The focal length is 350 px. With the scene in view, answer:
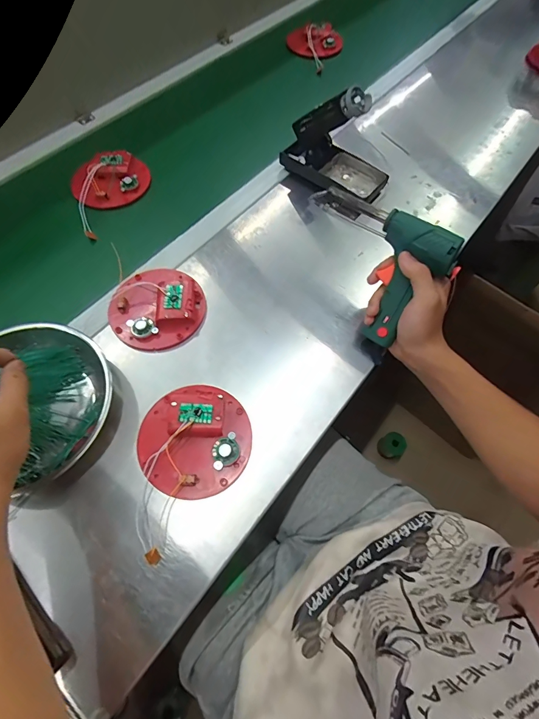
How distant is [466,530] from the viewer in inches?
16.63

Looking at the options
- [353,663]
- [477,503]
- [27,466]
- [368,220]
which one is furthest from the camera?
[477,503]

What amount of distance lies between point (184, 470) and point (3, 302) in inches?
15.78

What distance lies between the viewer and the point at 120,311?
0.46 metres

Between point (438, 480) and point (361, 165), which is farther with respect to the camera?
point (438, 480)

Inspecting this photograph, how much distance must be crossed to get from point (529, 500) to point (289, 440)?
280 millimetres

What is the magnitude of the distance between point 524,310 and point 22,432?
110.4cm

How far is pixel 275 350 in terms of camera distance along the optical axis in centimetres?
44.3

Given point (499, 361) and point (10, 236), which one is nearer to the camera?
point (10, 236)

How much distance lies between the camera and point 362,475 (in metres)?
0.50

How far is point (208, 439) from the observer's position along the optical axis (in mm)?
386

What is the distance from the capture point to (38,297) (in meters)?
0.55

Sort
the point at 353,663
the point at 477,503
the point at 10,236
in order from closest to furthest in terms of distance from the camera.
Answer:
the point at 353,663 → the point at 10,236 → the point at 477,503

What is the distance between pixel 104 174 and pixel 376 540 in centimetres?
67.1

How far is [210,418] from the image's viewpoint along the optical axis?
1.247ft

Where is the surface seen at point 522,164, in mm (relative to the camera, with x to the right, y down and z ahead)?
(733, -565, 1019)

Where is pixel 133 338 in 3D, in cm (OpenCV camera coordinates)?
(-17.2, -2.6, 44.4)

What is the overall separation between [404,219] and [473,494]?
0.91 metres

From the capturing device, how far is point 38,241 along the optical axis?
0.55 meters

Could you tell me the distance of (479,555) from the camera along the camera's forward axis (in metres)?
0.34

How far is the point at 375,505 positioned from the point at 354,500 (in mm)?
29

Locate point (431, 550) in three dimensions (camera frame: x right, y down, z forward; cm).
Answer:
(19.2, 22.8, 41.8)
